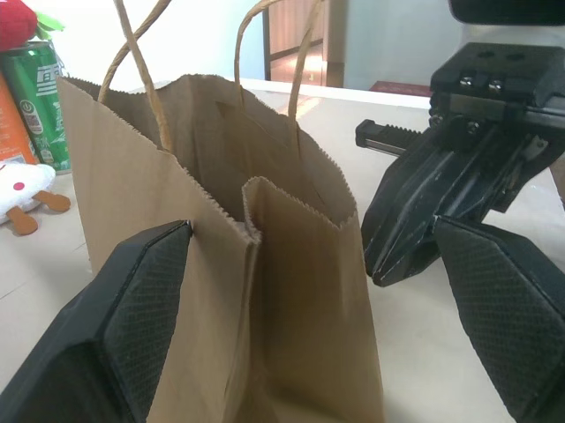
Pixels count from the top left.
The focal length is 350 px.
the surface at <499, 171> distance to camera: 117 mm.
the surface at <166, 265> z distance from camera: 80 mm.
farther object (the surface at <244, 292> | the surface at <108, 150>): The surface at <108, 150>.
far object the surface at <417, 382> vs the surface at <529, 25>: The surface at <417, 382>.
